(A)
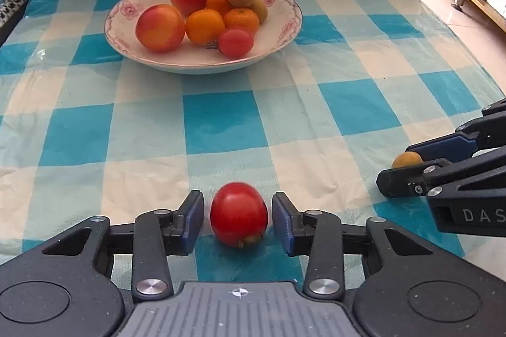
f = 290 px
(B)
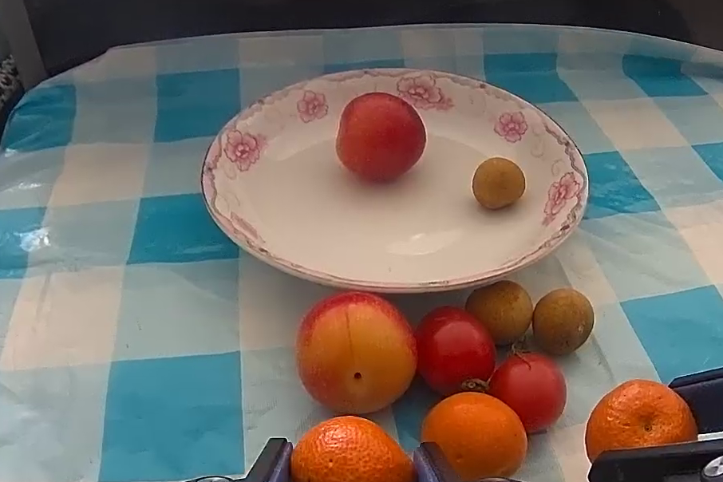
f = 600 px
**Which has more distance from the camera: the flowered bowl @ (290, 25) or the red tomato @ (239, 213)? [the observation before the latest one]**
flowered bowl

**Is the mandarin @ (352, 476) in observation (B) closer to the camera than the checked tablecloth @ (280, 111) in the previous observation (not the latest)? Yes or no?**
yes

